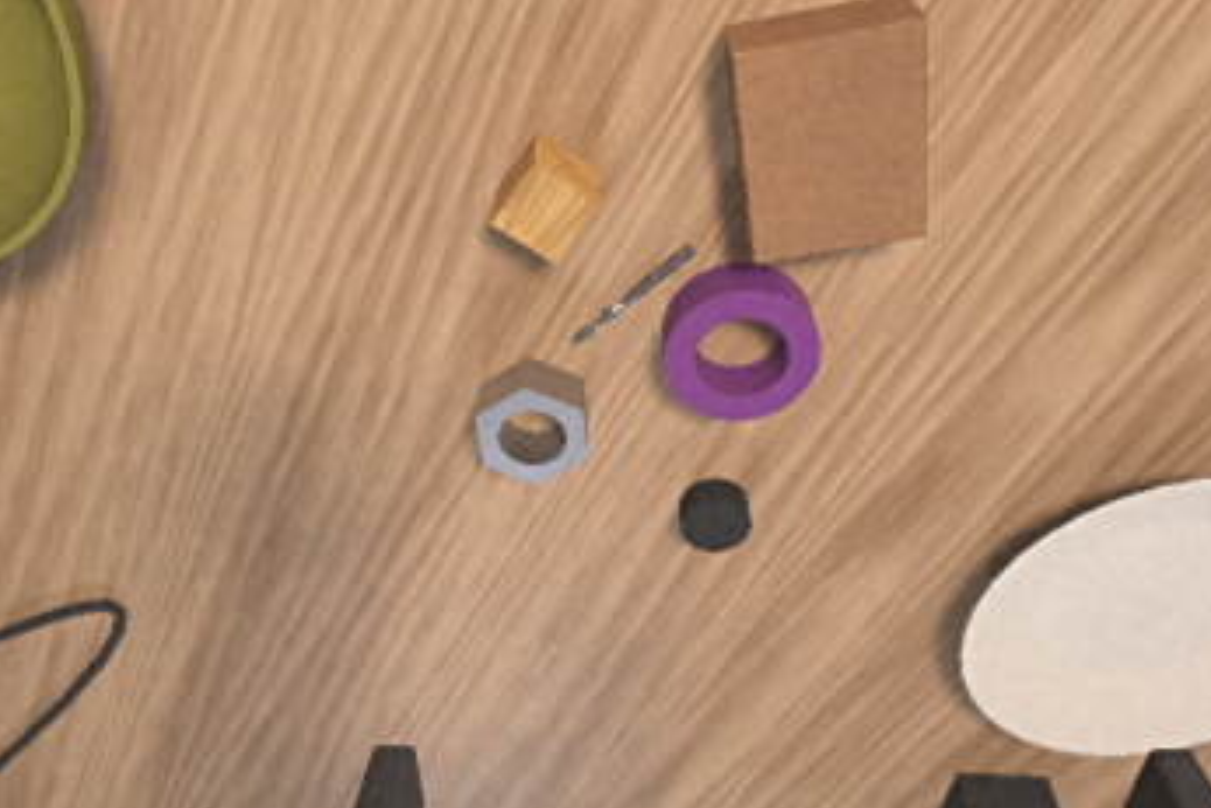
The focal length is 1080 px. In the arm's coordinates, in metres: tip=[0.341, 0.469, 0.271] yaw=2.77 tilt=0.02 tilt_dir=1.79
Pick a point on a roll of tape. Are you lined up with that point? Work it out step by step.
Roll of tape: pixel (750, 379)
Spot straight below the gripper: (671, 83)
Gap right in the picture ≈ 0.031 m
Gap up in the picture ≈ -0.104 m
Picture right, in the arm's axes = (cos(yaw), sin(yaw)) = (cos(2.77), sin(2.77)) = (-0.932, 0.363)
Picture up, in the arm's axes = (-sin(yaw), cos(yaw)) = (-0.363, -0.932)
Move = gap right * picture right + gap up * picture up = 0.031 * (-0.932, 0.363) + (-0.104) * (-0.363, -0.932) = (0.009, 0.108) m
Goal = tip + move = (0.341, 0.469) + (0.009, 0.108) = (0.350, 0.577) m
Length of the move = sqrt(0.009^2 + 0.108^2) = 0.108 m
Lined up (within 0.02 m)? 0.108 >= 0.02, so no
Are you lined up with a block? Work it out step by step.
Block: pixel (547, 197)
Spot straight below the gripper: (671, 83)
Gap right in the picture ≈ -0.038 m
Gap up in the picture ≈ -0.027 m
Picture right, in the arm's axes = (cos(yaw), sin(yaw)) = (cos(2.77), sin(2.77)) = (-0.932, 0.363)
Picture up, in the arm's axes = (-sin(yaw), cos(yaw)) = (-0.363, -0.932)
Move = gap right * picture right + gap up * picture up = -0.038 * (-0.932, 0.363) + (-0.027) * (-0.363, -0.932) = (0.045, 0.011) m
Goal = tip + move = (0.341, 0.469) + (0.045, 0.011) = (0.386, 0.480) m
Length of the move = sqrt(0.045^2 + 0.011^2) = 0.046 m
Lined up (within 0.02 m)? 0.046 >= 0.02, so no
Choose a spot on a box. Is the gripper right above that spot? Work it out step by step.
Box: pixel (831, 127)
Spot straight below the gripper: (671, 83)
Gap right in the picture ≈ 0.045 m
Gap up in the picture ≈ -0.005 m
Picture right, in the arm's axes = (cos(yaw), sin(yaw)) = (cos(2.77), sin(2.77)) = (-0.932, 0.363)
Picture up, in the arm's axes = (-sin(yaw), cos(yaw)) = (-0.363, -0.932)
Move = gap right * picture right + gap up * picture up = 0.045 * (-0.932, 0.363) + (-0.005) * (-0.363, -0.932) = (-0.040, 0.021) m
Goal = tip + move = (0.341, 0.469) + (-0.040, 0.021) = (0.301, 0.490) m
Length of the move = sqrt((-0.040)^2 + 0.021^2) = 0.045 m
Lined up (within 0.02 m)? 0.045 >= 0.02, so no
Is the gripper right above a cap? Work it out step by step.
Cap: pixel (715, 515)
Spot straight below the gripper: (671, 83)
Gap right in the picture ≈ 0.022 m
Gap up in the picture ≈ -0.166 m
Picture right, in the arm's axes = (cos(yaw), sin(yaw)) = (cos(2.77), sin(2.77)) = (-0.932, 0.363)
Picture up, in the arm's axes = (-sin(yaw), cos(yaw)) = (-0.363, -0.932)
Move = gap right * picture right + gap up * picture up = 0.022 * (-0.932, 0.363) + (-0.166) * (-0.363, -0.932) = (0.040, 0.163) m
Goal = tip + move = (0.341, 0.469) + (0.040, 0.163) = (0.381, 0.632) m
Length of the move = sqrt(0.040^2 + 0.163^2) = 0.168 m
Lined up (within 0.02 m)? 0.168 >= 0.02, so no
